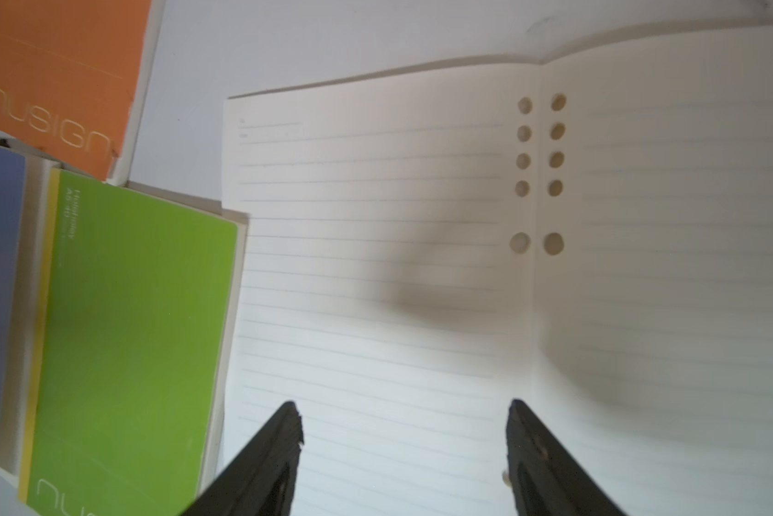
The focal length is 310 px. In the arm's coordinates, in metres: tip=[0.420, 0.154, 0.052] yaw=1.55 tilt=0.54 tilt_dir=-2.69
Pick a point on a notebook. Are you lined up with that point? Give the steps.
Notebook: at (557, 233)
Where the gripper would land: (419, 370)
Gap right in the picture ~ 0.055 m
Gap up in the picture ~ 0.056 m
Picture right, in the arm's axes = (cos(yaw), sin(yaw)) = (cos(1.55), sin(1.55)) = (0.021, 1.000)
Picture up, in the arm's axes = (-sin(yaw), cos(yaw)) = (-1.000, 0.021)
Move = gap right * picture right + gap up * picture up = 0.055 * (0.021, 1.000) + 0.056 * (-1.000, 0.021) = (-0.055, 0.056) m
Goal = tip + move = (0.420, 0.154) + (-0.055, 0.056) = (0.365, 0.210) m
Length of the move = sqrt((-0.055)**2 + 0.056**2) = 0.078 m
Lined up (within 0.02 m)? 0.078 >= 0.02, so no
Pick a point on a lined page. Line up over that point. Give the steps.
Lined page: at (370, 174)
Where the gripper would land: (419, 370)
Gap right in the picture ~ -0.023 m
Gap up in the picture ~ 0.083 m
Picture right, in the arm's axes = (cos(yaw), sin(yaw)) = (cos(1.55), sin(1.55)) = (0.021, 1.000)
Picture up, in the arm's axes = (-sin(yaw), cos(yaw)) = (-1.000, 0.021)
Move = gap right * picture right + gap up * picture up = -0.023 * (0.021, 1.000) + 0.083 * (-1.000, 0.021) = (-0.083, -0.021) m
Goal = tip + move = (0.420, 0.154) + (-0.083, -0.021) = (0.337, 0.133) m
Length of the move = sqrt((-0.083)**2 + (-0.021)**2) = 0.086 m
Lined up to begin with (within 0.02 m)? 0.086 >= 0.02, so no
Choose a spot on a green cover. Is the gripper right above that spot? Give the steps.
Green cover: at (144, 254)
Where the gripper would land: (419, 370)
Gap right in the picture ~ -0.160 m
Gap up in the picture ~ 0.047 m
Picture right, in the arm's axes = (cos(yaw), sin(yaw)) = (cos(1.55), sin(1.55)) = (0.021, 1.000)
Picture up, in the arm's axes = (-sin(yaw), cos(yaw)) = (-1.000, 0.021)
Move = gap right * picture right + gap up * picture up = -0.160 * (0.021, 1.000) + 0.047 * (-1.000, 0.021) = (-0.050, -0.159) m
Goal = tip + move = (0.420, 0.154) + (-0.050, -0.159) = (0.370, -0.005) m
Length of the move = sqrt((-0.050)**2 + (-0.159)**2) = 0.167 m
Lined up (within 0.02 m)? 0.167 >= 0.02, so no
